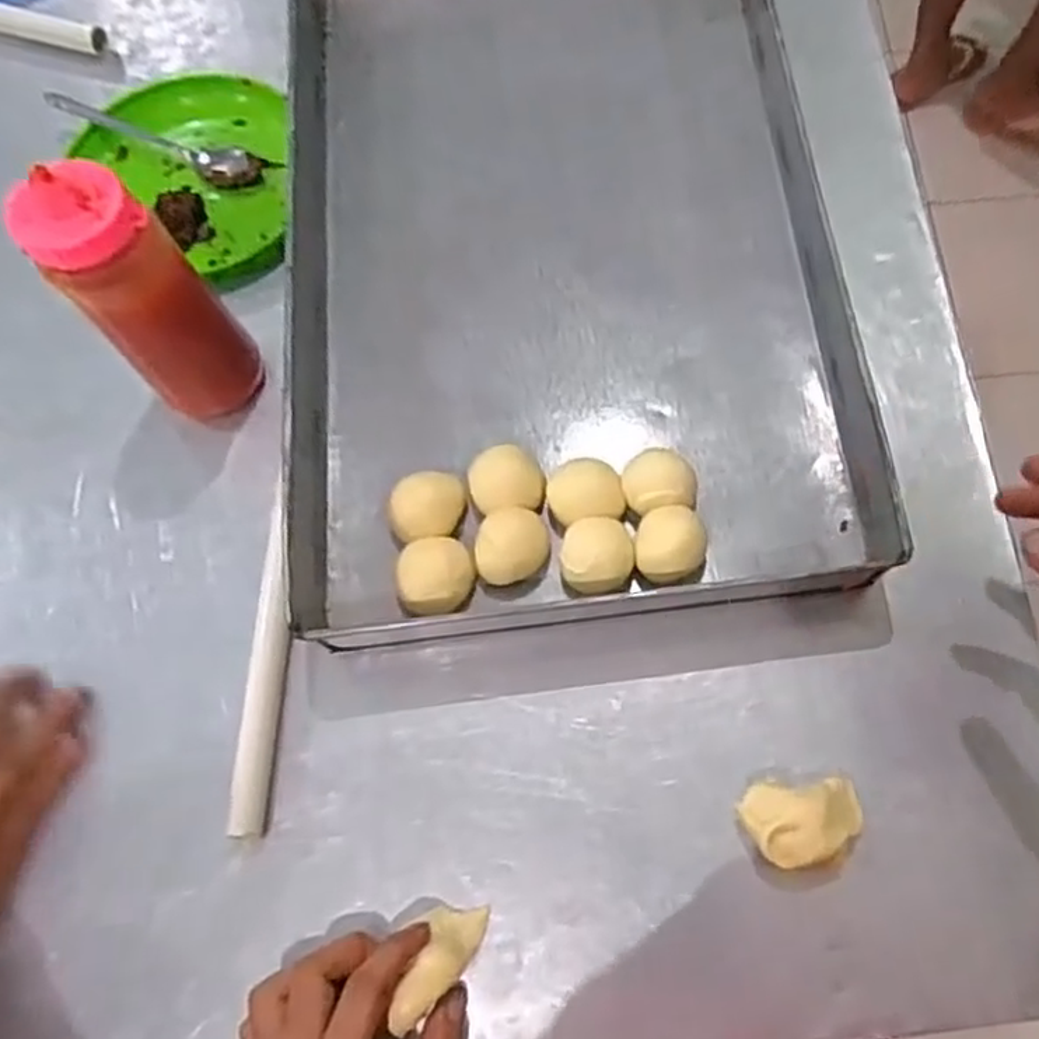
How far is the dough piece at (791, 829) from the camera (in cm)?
50.5
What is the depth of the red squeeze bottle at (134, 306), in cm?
52.5
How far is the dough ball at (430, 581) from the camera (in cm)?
54.4
